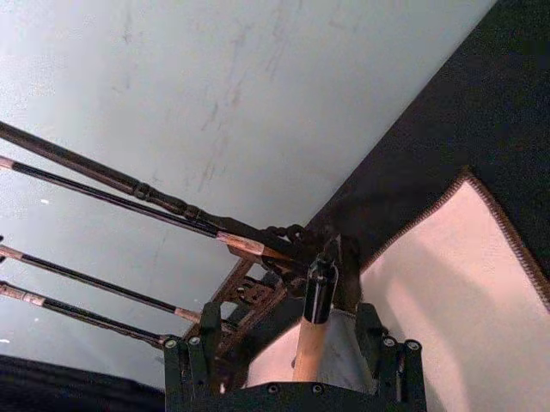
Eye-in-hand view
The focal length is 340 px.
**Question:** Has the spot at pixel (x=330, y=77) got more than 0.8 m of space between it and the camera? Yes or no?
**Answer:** no

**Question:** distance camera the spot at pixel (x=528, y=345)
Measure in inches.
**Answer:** 6.3 in

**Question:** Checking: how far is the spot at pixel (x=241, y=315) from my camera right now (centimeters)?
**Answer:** 38.1 cm

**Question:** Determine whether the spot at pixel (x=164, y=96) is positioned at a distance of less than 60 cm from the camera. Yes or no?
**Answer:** yes

